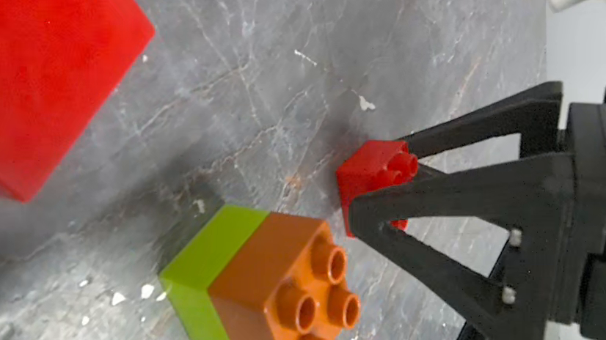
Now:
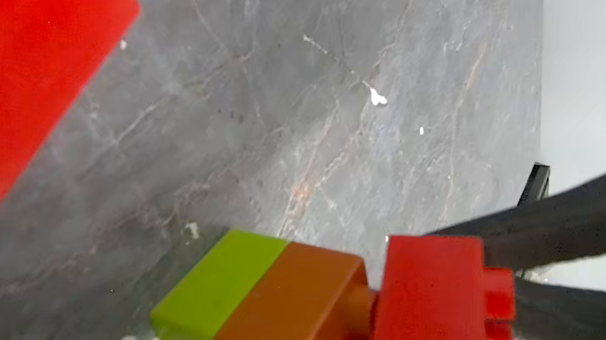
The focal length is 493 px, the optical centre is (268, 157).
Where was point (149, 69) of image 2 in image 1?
[164, 77]
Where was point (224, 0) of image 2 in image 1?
[224, 22]
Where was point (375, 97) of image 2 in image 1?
[363, 103]
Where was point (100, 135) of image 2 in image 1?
[127, 126]
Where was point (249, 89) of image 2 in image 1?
[246, 94]
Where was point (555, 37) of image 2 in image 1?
[560, 49]
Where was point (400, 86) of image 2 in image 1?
[389, 94]
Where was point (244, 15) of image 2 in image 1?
[242, 34]
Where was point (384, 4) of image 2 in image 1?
[372, 22]
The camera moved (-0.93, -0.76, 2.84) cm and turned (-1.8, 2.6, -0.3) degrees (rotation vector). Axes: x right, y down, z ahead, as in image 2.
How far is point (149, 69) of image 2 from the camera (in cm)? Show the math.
In image 1: (164, 77)
Lens distortion: small
With the camera's turn undone = (164, 77) rotated by (1.8, -2.6, 0.3) degrees = (140, 59)
Parallax in y = 59 − 69 = -10 px
Pixels from centre = 59 − 157 = -98 px
Depth = (focal length × move down − pixels from centre × move ahead) ÷ parallax = (493 × (-0.76) − (-98) × 2.84) ÷ (-10) = (-374.68 − (-278.32)) ÷ (-10) = -96.36 ÷ (-10) = 9.6 cm
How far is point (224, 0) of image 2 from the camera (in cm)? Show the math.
In image 1: (224, 22)
Lens distortion: small, but non-square pixels can throw off triangulation
Depth by eye ≈ 12.2 cm
